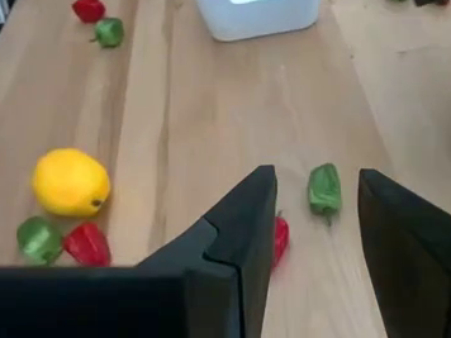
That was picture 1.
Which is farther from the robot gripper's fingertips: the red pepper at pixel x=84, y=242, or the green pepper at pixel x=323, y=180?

the red pepper

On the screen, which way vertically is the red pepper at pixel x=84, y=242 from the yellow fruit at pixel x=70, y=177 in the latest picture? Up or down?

down

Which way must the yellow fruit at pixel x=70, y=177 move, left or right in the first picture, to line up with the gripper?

right

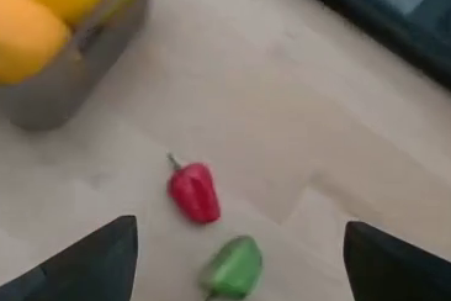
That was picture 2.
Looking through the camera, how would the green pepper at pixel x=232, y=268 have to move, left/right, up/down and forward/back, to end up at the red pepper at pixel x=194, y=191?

left 21 millimeters, up 42 millimeters and forward 10 millimeters

